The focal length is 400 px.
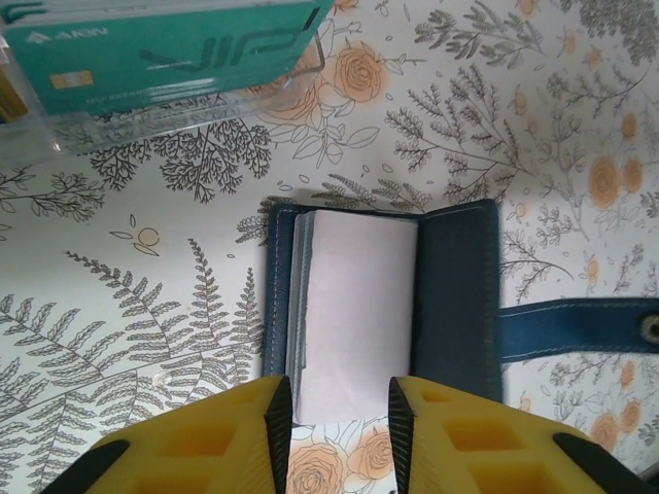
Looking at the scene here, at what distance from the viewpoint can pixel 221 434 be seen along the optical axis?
70mm

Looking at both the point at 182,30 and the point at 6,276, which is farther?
the point at 6,276

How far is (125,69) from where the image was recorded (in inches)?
4.84

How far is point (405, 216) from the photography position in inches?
8.40

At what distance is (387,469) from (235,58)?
0.704 ft

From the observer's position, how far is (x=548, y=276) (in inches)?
10.85

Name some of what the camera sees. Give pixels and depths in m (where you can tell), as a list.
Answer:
- card holder (453, 298): 0.183 m
- teal card (165, 51): 0.122 m
- pale credit card (355, 309): 0.181 m
- clear plastic tray (134, 129)

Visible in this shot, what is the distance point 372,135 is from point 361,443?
16.0cm

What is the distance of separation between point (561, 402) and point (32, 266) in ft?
1.08

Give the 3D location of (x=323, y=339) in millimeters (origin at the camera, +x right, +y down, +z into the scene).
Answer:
(-4, 40, 175)

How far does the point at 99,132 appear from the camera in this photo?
14.8 cm

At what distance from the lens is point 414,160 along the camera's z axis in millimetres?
217

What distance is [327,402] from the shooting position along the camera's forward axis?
17.6cm

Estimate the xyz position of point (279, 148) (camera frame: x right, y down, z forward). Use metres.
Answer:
(-0.024, -0.045, 0.181)

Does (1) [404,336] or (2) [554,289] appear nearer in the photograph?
(1) [404,336]

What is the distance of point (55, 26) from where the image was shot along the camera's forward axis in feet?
0.32

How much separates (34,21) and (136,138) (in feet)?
0.20

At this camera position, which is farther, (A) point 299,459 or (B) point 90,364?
(A) point 299,459
